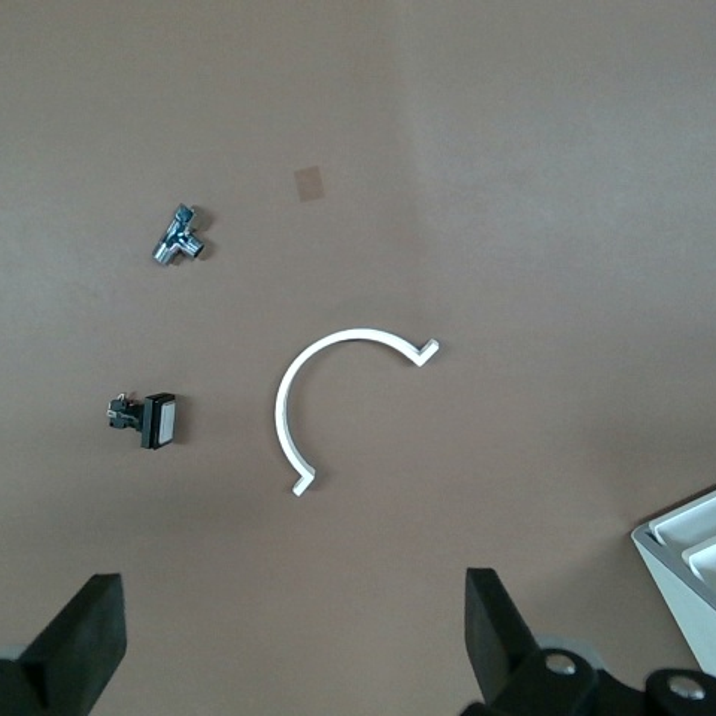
Compute the x-y correction (tool frame, no approach) needed to point the gripper at the white curved clip located at (x=357, y=334). It needs 1.2 inches to the right and 2.2 inches up.
How far ahead along the tool axis is the white curved clip located at (x=357, y=334) from the TCP? About 15.2 inches.
